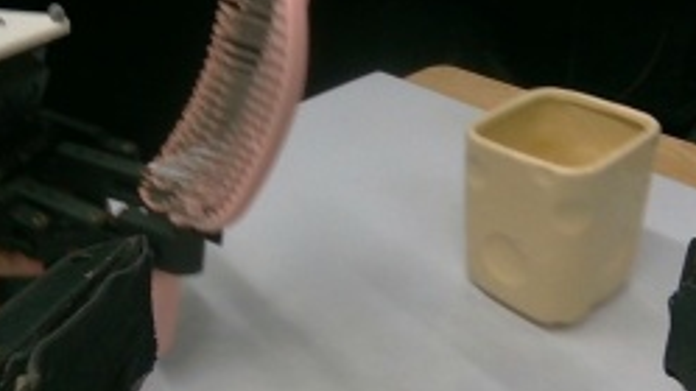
Prompt: Tell me the actual length of the cup.
Response: About 13.5 cm

Prompt: The cup width?
Response: About 9.4 cm

Prompt: If you stretched a string from the cup at pixel (560, 146) straight to the brush at pixel (208, 171), how long would it be?
Response: About 23.0 cm

Prompt: which is nearer, the brush at pixel (208, 171) or the cup
Response: The brush

